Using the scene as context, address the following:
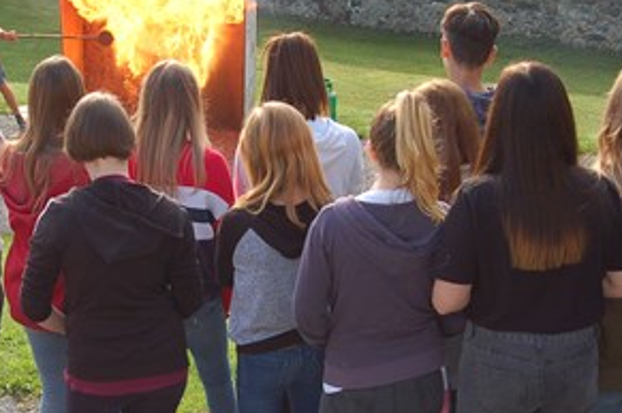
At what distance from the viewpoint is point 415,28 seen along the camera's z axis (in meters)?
22.5

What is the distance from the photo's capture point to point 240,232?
4.92 meters

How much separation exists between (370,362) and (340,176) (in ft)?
3.82

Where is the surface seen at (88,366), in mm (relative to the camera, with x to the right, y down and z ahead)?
(-787, 568, 4768)

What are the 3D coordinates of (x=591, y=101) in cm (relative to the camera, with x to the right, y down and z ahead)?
(356, -134, 1740)

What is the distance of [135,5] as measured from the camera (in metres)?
9.26

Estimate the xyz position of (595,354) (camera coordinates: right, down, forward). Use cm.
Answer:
(94, 49, 456)

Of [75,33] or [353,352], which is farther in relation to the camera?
[75,33]

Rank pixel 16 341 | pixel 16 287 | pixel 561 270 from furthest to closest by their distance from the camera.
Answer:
1. pixel 16 341
2. pixel 16 287
3. pixel 561 270

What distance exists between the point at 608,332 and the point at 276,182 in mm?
1272

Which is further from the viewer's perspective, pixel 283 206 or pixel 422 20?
pixel 422 20

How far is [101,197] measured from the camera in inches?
183

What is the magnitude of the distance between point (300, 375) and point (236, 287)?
42cm

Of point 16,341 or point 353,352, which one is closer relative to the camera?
point 353,352

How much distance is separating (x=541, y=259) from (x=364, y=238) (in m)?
0.58

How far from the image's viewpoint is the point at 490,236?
14.3ft

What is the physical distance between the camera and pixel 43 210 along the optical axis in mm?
4949

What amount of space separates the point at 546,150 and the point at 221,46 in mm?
5186

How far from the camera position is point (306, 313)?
4564mm

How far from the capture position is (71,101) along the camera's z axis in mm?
5265

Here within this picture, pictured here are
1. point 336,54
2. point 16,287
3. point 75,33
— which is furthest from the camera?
point 336,54

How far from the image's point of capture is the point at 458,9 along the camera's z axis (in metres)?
5.94

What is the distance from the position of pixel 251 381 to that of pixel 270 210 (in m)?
0.67
